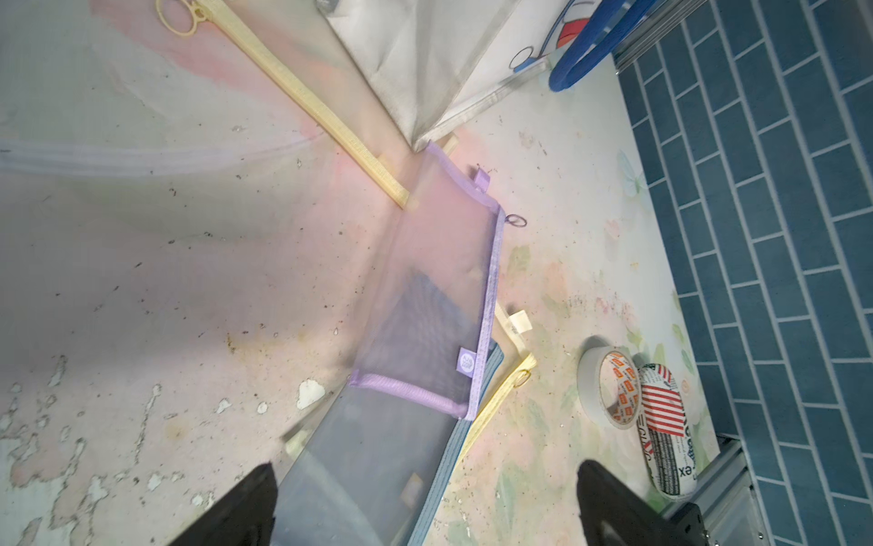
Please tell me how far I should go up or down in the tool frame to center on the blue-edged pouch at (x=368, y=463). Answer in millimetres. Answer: down: 130
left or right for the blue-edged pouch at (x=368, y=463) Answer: left
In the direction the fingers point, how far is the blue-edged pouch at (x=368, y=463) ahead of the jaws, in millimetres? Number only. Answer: 95
